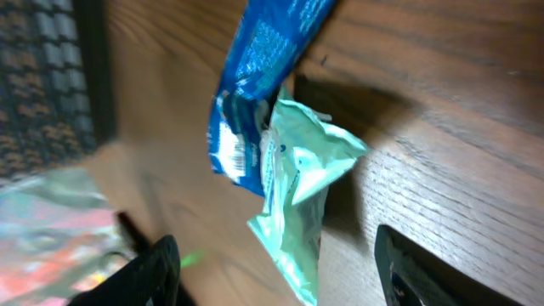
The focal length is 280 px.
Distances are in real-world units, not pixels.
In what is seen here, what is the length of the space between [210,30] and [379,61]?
153 mm

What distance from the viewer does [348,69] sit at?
0.524 ft

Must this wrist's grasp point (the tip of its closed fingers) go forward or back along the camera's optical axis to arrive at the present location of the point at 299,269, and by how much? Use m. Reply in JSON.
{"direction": "forward", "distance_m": 0.068}

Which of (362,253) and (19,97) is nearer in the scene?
(362,253)

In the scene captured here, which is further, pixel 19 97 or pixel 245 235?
pixel 19 97

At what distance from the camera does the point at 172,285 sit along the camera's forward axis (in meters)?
0.090

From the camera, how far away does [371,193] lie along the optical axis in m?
0.171

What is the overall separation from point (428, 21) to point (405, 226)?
4.31 inches

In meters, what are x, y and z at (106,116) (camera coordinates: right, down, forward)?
(-0.272, -0.058, 0.457)

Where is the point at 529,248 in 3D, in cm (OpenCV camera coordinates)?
(11.6, 4.3, 12.2)

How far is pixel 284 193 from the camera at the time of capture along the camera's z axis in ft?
0.495

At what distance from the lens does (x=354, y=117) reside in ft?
0.542

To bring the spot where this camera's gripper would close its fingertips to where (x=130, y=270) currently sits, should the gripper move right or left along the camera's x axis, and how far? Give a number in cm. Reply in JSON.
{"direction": "left", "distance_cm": 3.5}

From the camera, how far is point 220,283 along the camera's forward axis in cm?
35.6

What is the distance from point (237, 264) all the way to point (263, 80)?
226mm

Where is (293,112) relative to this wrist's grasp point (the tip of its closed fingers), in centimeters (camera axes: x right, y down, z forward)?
(1.5, -5.9, 7.3)

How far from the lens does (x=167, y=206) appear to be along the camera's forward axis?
0.418 m

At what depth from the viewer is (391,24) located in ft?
0.450

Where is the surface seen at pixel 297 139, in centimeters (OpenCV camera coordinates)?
(1.5, -0.7, 15.1)

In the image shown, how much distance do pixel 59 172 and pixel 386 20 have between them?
3.340 ft

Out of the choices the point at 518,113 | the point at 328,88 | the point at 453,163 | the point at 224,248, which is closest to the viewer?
the point at 518,113

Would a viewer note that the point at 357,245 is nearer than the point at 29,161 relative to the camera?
Yes

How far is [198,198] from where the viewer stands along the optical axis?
0.337 metres

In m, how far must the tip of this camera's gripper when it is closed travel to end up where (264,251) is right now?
0.182

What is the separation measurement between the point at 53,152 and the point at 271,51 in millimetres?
420

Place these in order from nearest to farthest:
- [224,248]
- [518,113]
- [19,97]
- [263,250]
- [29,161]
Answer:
[518,113] < [263,250] < [224,248] < [19,97] < [29,161]

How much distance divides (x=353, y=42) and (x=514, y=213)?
11.3cm
